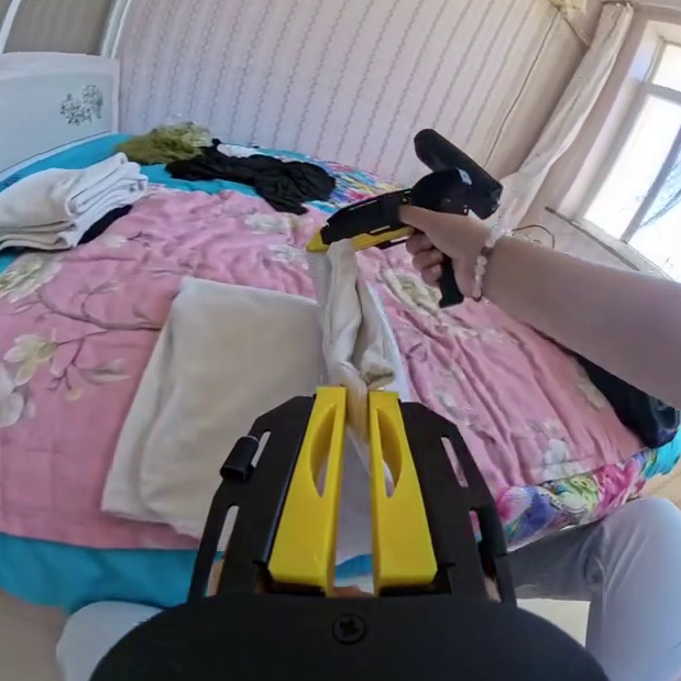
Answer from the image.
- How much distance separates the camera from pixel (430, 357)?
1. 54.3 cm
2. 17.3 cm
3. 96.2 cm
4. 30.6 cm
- 1
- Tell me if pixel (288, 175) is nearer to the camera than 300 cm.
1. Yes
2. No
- 1
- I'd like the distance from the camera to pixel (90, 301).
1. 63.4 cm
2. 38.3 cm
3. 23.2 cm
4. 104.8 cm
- 2
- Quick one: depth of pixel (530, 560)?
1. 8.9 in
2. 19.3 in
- 2
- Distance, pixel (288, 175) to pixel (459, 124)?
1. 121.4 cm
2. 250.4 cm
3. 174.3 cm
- 3
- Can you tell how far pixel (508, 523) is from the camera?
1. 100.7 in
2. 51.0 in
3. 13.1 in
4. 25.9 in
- 3
